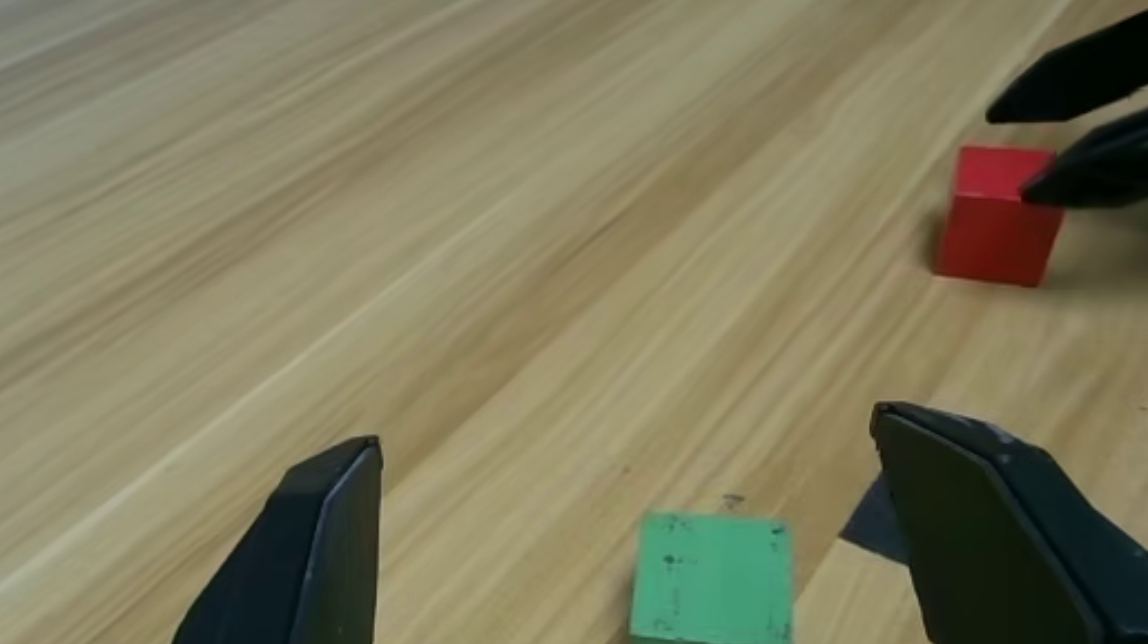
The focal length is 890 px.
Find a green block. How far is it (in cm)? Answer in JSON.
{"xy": [712, 613], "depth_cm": 22.8}
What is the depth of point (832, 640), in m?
0.263
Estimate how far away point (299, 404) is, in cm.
35.2
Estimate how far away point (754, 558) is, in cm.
23.9
